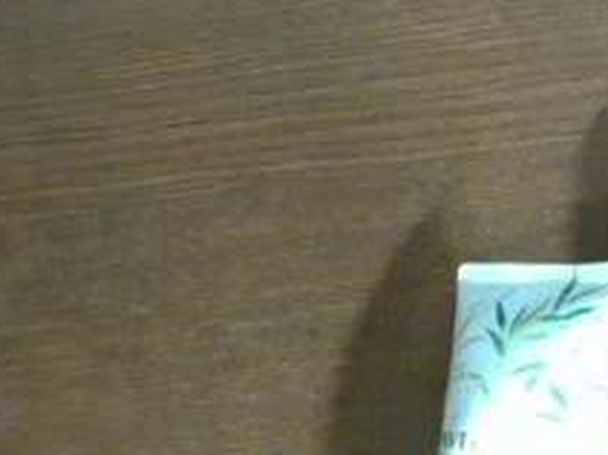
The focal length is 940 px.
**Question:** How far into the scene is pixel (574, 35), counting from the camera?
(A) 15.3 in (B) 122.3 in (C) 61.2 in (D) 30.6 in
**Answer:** A

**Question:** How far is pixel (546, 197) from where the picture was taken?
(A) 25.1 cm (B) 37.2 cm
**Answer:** B

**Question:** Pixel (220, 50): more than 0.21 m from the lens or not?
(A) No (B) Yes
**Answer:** B

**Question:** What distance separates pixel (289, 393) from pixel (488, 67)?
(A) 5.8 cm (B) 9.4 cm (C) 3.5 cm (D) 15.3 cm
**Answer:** D

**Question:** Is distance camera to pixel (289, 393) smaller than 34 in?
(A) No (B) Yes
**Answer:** B

